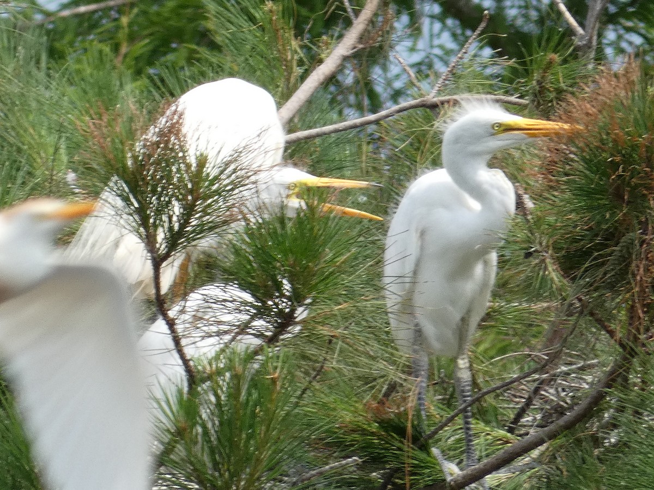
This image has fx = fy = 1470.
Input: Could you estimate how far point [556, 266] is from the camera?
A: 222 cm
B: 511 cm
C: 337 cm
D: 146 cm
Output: D
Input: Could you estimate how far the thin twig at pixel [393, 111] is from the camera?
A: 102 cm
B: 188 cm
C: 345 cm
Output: B
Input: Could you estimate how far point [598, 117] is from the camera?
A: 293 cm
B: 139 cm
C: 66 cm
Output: B
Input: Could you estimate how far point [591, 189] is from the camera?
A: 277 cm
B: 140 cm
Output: B
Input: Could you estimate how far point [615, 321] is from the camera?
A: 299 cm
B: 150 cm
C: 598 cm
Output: B
